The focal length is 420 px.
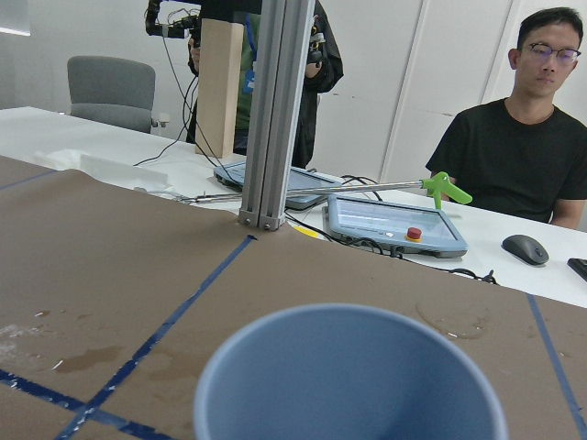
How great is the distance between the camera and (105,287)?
0.466 m

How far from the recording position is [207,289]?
0.492 meters

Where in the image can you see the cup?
[348, 386]

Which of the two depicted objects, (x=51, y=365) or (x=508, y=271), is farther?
(x=508, y=271)

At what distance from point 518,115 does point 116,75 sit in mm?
1997

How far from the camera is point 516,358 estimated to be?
45.9 centimetres

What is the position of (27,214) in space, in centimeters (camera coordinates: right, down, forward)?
(-37.5, -0.6, 59.6)

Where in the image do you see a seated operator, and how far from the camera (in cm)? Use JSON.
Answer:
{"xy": [527, 128], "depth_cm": 137.5}

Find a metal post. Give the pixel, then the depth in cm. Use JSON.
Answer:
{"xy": [275, 109], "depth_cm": 58.2}

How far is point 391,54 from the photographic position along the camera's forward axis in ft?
7.588

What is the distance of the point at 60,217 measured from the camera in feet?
1.966

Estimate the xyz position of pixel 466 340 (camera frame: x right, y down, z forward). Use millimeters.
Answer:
(193, 137, 477)

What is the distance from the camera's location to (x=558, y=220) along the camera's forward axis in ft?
4.621

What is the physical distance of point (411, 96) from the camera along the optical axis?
7.731 ft

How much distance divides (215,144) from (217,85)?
17.6 centimetres

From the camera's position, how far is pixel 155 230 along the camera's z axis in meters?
0.607

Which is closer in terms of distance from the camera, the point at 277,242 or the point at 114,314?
the point at 114,314

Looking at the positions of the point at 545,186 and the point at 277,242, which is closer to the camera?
the point at 277,242

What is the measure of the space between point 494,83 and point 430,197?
1.372 meters

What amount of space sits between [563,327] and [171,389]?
474 mm
